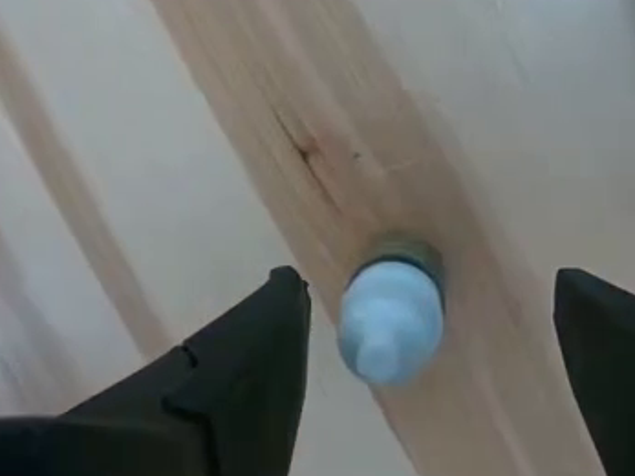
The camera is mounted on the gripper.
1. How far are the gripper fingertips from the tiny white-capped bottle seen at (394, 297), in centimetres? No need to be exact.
2 centimetres
